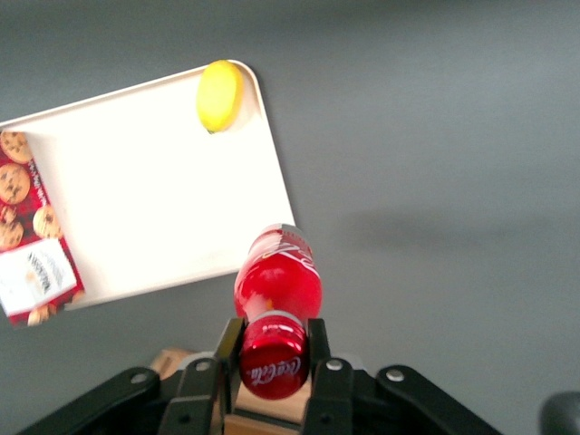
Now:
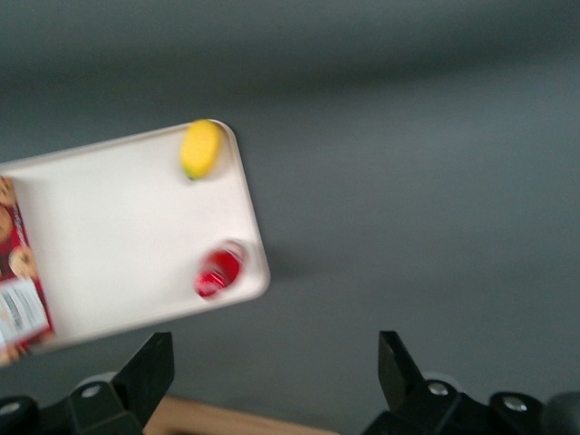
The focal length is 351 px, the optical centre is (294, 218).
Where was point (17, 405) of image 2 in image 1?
on the gripper
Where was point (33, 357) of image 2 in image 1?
[63, 313]
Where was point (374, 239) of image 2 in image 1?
[418, 199]
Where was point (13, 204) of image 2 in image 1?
[28, 161]
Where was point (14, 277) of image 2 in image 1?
[38, 237]
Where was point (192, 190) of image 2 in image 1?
[213, 146]
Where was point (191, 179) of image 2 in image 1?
[211, 133]
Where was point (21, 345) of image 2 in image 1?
[51, 303]
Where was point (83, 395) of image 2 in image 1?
on the gripper
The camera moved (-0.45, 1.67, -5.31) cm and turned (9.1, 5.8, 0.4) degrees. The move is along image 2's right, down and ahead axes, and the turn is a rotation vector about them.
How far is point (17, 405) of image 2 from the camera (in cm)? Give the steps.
Same point in image 1: it moves with the camera, so can't triangulate
Depth ≈ 9.1 cm
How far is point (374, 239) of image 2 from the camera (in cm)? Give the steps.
Same point in image 1: (418, 199)
Lens distortion: small
With the camera's turn undone = (418, 199) rotated by (-9.1, -5.8, -0.4) degrees = (380, 254)
Shift in y = 254 - 239 = 15 px
Pixels from centre = 254 - 218 = 36 px
Depth = (focal length × move down - pixels from centre × move ahead) / shift = (351 × 1.67 - 36 × (-5.31)) / 15 = (586.17 - (-191.16)) / 15 = 777.33 / 15 = 51.8 cm
